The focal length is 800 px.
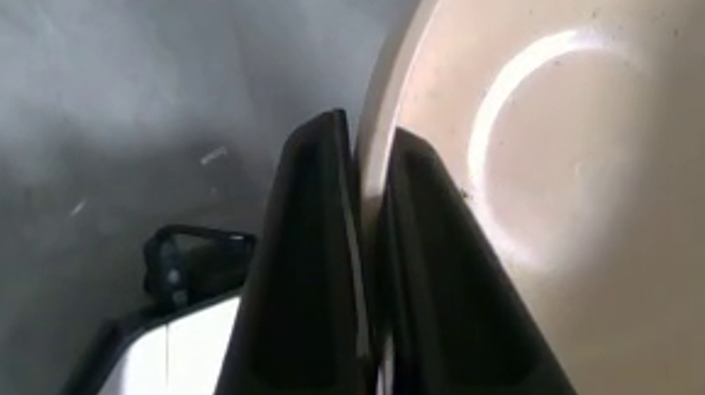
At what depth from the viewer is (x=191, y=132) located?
0.779m

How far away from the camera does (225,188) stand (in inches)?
31.32

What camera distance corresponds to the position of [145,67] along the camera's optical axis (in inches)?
29.78

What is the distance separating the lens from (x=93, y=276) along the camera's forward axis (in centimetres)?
74.1

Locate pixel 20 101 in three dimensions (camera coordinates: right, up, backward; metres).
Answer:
(-0.306, 0.089, -0.707)

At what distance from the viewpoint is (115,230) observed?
74.9 centimetres

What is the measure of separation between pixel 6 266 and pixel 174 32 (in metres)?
0.273

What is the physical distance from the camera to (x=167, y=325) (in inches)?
20.41

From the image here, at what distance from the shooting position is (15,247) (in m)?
0.709

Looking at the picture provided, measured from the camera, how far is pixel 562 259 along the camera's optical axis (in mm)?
180

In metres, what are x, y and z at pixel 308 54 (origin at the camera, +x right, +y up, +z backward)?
(-0.049, 0.150, -0.831)

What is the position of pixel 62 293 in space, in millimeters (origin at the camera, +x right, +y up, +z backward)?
(-275, -90, -729)

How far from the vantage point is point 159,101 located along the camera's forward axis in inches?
30.08
